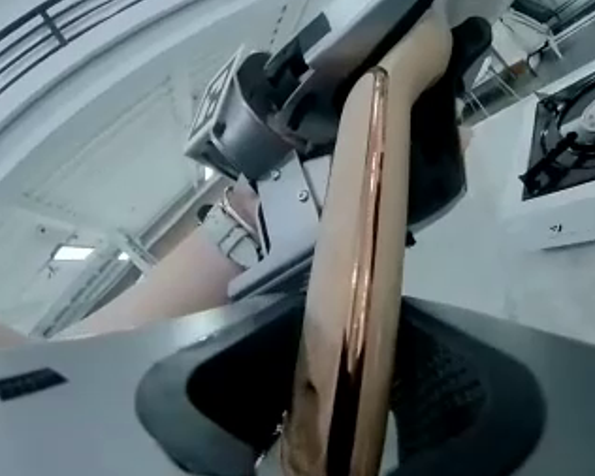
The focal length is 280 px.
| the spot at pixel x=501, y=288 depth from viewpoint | 0.3 metres. |
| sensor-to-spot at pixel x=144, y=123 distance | 2.9 metres. |
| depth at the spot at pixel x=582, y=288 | 0.2 metres. |
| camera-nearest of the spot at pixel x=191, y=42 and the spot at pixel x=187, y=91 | The spot at pixel x=191, y=42. |
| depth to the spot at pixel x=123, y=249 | 1.8 metres. |
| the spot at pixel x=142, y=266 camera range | 1.8 metres. |
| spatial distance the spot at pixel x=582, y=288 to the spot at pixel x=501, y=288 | 0.1 metres. |
